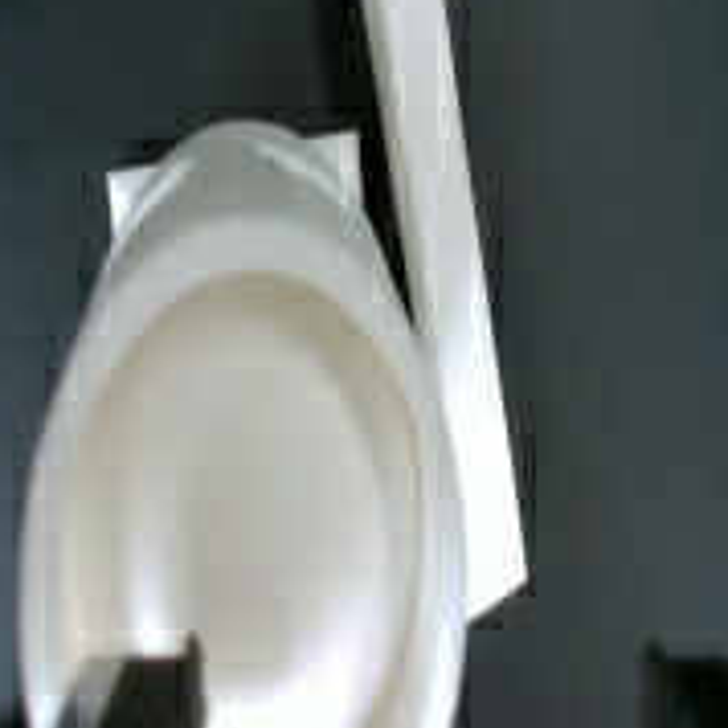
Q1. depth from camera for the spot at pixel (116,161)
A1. I'd say 22.4 centimeters.

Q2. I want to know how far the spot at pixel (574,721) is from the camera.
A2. Roughly 26.8 centimeters from the viewpoint.

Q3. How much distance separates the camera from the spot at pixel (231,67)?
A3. It's roughly 22.9 centimeters from the lens.

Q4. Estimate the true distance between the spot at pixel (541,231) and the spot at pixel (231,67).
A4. ~12.3 centimeters

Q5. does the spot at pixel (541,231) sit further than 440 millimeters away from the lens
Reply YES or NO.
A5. NO

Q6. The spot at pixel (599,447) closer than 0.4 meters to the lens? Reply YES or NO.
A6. YES

